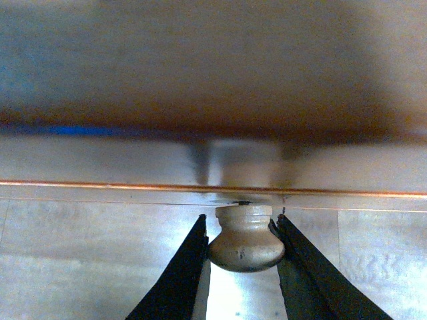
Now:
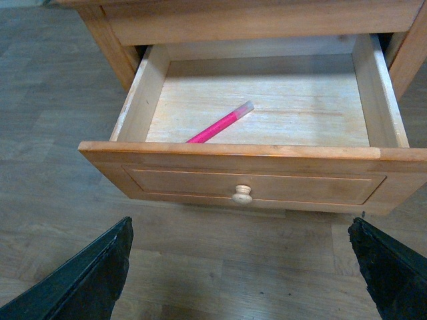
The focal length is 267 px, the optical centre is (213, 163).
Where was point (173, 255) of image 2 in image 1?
[102, 264]
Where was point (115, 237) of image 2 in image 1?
on the gripper
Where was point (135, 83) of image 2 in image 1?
out of view
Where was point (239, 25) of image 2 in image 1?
out of view
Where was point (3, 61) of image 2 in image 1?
out of view
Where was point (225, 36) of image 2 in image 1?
out of view
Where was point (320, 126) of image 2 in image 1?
out of view
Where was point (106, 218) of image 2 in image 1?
out of view
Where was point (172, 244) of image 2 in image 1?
[99, 247]
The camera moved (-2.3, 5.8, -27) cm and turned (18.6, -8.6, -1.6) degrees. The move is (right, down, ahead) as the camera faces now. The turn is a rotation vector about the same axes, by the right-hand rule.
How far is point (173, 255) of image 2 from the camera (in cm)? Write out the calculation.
Same point in image 1: (102, 264)
Lens distortion: small
Without the rotation = (102, 264) rotated by (-18.6, 8.6, 1.6) degrees = (126, 368)
Parallax in y = 368 - 255 = 113 px
Pixels from centre = 368 - 163 = 205 px
Depth = (focal length * move down - pixels from centre * move ahead) / parallax = (267 * 5.8 - 205 * (-27)) / 113 = (1548.6 - (-5535)) / 113 = 7083.6 / 113 = 62.7 cm
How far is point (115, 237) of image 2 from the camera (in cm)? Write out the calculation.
Same point in image 1: it moves with the camera, so can't triangulate
Depth by eye: about 8.4 cm
